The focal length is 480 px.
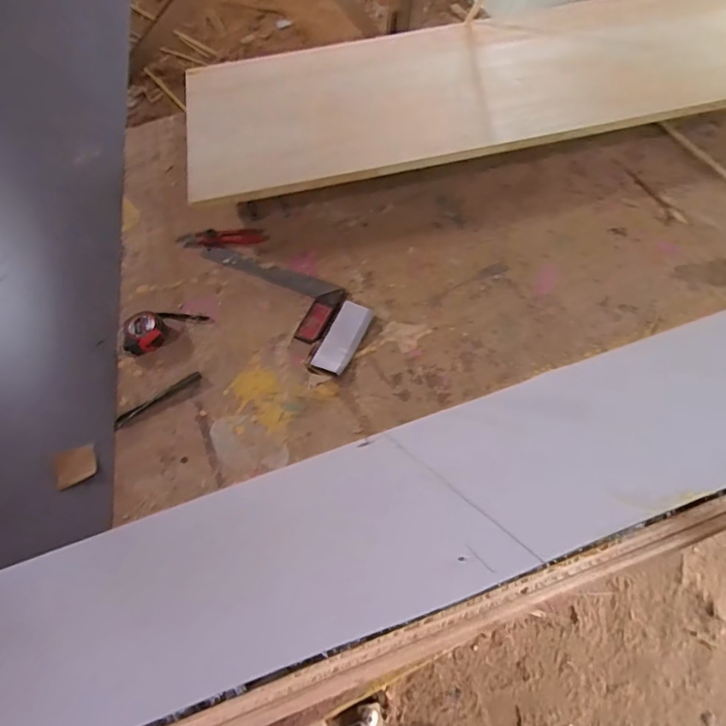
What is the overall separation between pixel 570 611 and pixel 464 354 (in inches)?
40.20

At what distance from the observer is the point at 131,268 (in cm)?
93.4

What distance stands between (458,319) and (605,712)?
1189 millimetres

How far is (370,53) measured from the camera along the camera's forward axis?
4.014ft

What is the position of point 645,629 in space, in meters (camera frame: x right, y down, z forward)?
(0.798, 0.753, 1.360)

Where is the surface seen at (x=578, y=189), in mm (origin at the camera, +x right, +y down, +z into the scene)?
(455, -367, 1019)

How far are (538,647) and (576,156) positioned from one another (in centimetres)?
127.7

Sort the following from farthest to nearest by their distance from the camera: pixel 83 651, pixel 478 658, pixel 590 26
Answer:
pixel 478 658 → pixel 590 26 → pixel 83 651

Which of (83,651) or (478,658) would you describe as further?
(478,658)

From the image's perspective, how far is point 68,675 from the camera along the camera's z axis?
0.678 meters

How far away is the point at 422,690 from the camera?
1.298 meters

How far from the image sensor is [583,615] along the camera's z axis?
4.511ft

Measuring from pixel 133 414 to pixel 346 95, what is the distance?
92.7cm

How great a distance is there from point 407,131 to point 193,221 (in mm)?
534

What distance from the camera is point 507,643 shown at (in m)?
1.344

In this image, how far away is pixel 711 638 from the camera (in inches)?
53.18

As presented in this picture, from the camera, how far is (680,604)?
1395mm

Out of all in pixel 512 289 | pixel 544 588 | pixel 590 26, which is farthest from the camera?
pixel 590 26

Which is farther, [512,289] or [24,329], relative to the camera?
[24,329]

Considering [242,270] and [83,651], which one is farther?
[242,270]

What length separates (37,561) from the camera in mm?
661

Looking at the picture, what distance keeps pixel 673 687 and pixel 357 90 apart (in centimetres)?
177.8

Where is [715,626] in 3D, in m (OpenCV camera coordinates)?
(0.998, 0.746, 1.365)
